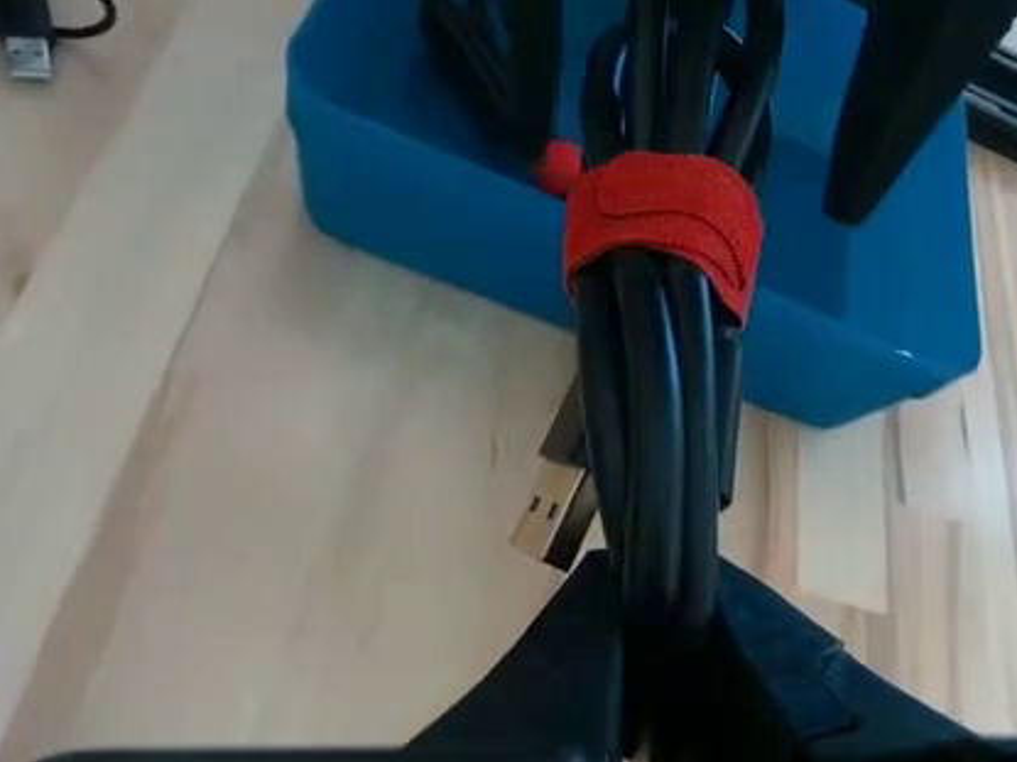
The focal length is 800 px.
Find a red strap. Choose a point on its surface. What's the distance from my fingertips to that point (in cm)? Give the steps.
Where the fingertips would meet: pixel (662, 579), depth: about 10.9 cm
Red strap: pixel (662, 224), depth: about 10.0 cm
Forward = object depth - fingertip depth = 10.0 - 10.9 = -0.9 cm
Right of the fingertips: about -0.1 cm
Down from the fingertips: about -4.6 cm
Straight-line distance = sqrt(forward^2 + right^2 + down^2) = sqrt((-0.9)^2 + (-0.1)^2 + (-4.6)^2) = 4.7 cm
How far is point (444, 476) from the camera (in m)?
0.268
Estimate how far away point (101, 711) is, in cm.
20.8
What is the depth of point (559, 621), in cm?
8.1
